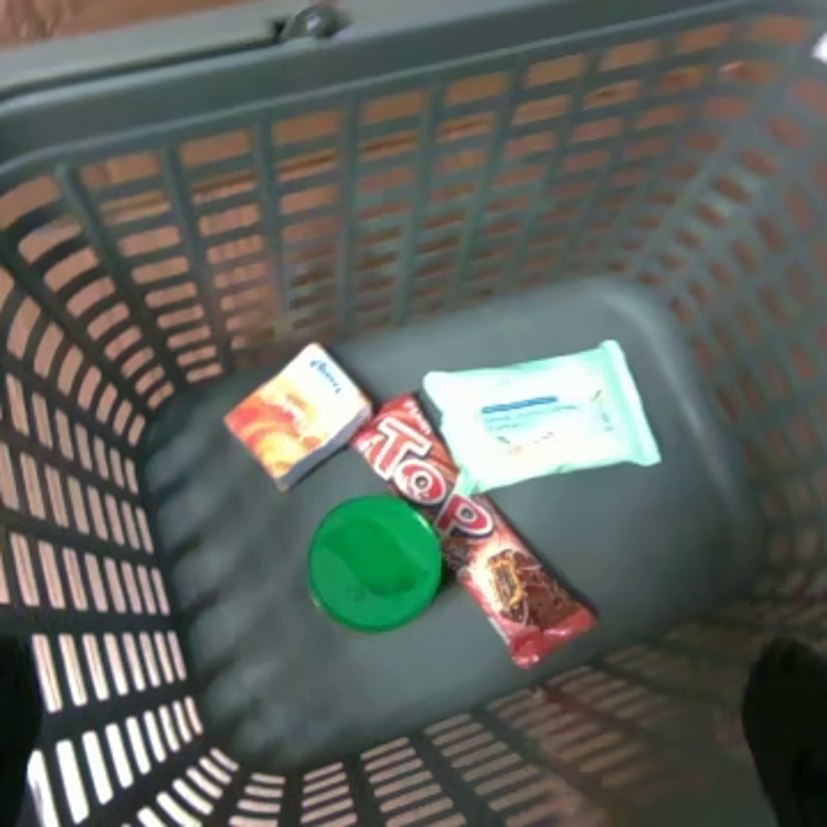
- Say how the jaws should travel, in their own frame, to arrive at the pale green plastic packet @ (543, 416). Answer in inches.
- You'd move 3.7 in to the right, 5.1 in down and 13.2 in forward.
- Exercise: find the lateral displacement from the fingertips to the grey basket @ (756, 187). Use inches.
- Should be 7.7 in to the right.
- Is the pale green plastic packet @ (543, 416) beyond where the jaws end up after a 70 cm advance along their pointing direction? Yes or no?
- No
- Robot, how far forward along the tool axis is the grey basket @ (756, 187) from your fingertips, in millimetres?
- Looks like 337 mm.
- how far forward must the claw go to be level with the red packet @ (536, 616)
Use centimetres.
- Roughly 25.9 cm.
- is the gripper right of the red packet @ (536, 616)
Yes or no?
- No
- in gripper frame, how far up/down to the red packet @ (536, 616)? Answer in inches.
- In the tool frame, the vertical correction needed to align with the red packet @ (536, 616) is 8.6 in down.
